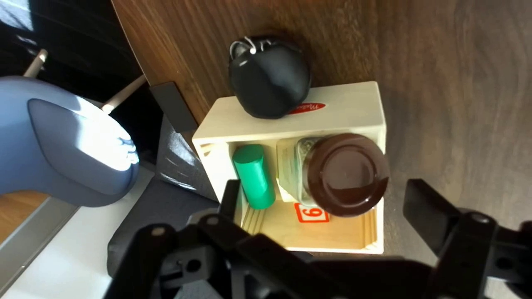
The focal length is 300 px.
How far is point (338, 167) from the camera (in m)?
0.157
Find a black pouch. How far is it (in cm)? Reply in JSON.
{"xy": [270, 78], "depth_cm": 19.0}
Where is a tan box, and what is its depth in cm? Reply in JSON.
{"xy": [345, 105], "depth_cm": 21.0}
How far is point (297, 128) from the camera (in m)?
0.197
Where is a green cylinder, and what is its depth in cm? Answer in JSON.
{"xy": [254, 177], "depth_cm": 27.6}
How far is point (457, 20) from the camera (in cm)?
19.7
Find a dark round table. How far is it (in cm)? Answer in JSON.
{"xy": [448, 83], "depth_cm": 22.3}
